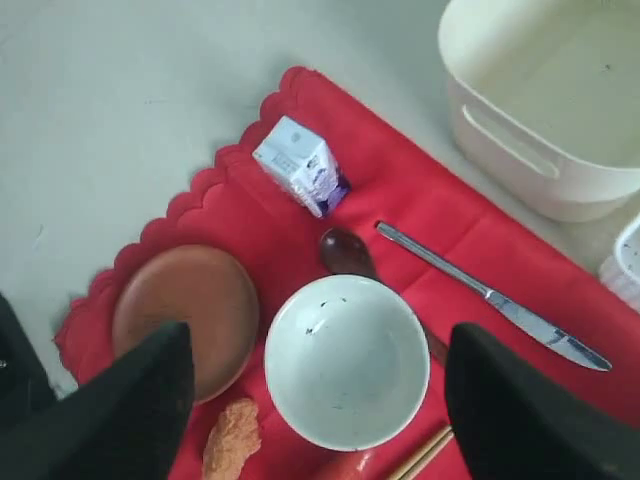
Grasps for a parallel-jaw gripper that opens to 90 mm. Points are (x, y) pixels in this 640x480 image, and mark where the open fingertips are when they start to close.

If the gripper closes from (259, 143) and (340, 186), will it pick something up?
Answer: Yes

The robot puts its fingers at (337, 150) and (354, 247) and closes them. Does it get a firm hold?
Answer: No

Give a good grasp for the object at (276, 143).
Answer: [[269, 203], [329, 125]]

